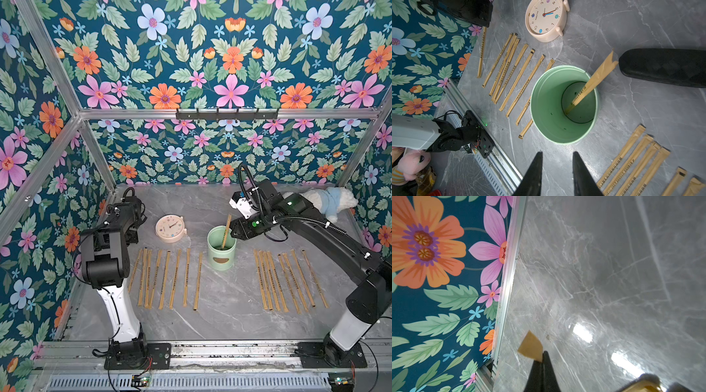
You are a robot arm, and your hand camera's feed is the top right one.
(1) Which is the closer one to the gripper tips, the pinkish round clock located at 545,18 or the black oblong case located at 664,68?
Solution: black oblong case
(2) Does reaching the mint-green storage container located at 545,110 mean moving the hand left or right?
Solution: left
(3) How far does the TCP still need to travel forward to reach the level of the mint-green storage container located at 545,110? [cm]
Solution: 11.8
